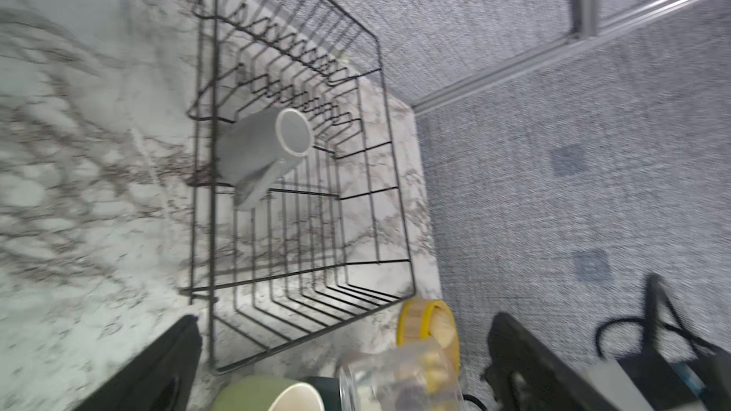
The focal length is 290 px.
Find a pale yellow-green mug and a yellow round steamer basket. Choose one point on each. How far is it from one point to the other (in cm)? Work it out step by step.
Pale yellow-green mug: pixel (258, 396), depth ≈ 27.9 cm
Yellow round steamer basket: pixel (427, 320), depth ≈ 58.0 cm
Gap across the image ≈ 26.5 cm
Depth gap = 58.0 - 27.9 = 30.1 cm
Total distance = √(gap across the image² + depth gap²) = √(26.5² + 30.1²) = 40.1 cm
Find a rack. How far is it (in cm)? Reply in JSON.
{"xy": [299, 265], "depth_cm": 43.8}
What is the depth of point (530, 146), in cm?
77.5
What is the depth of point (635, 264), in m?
0.613
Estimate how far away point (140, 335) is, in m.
0.278
